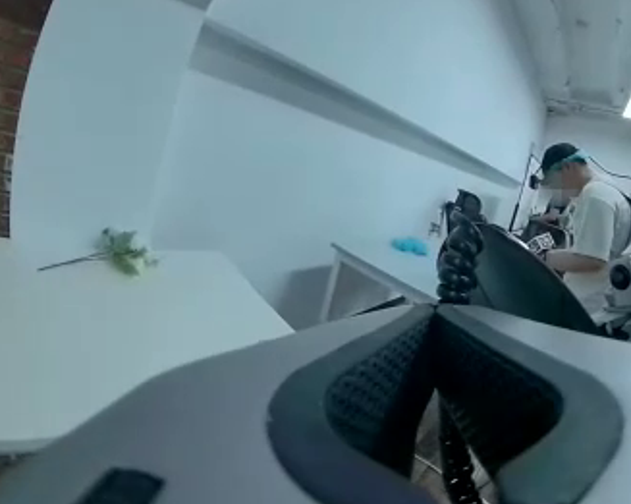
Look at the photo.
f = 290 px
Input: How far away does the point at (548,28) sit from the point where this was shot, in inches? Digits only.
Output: 58.4
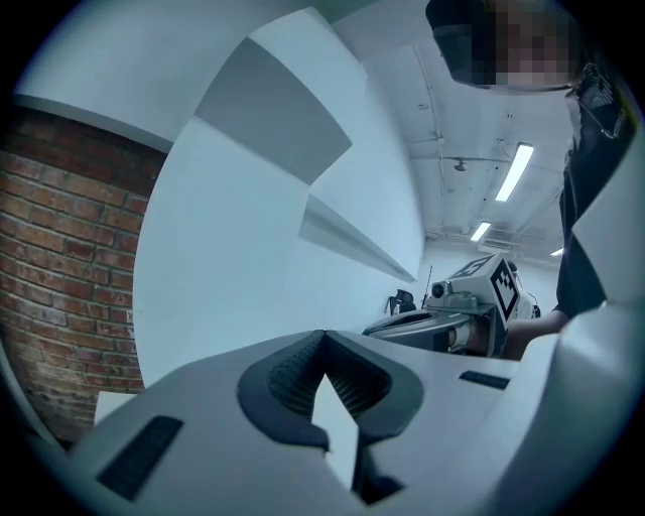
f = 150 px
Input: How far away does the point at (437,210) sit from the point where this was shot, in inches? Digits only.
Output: 97.8
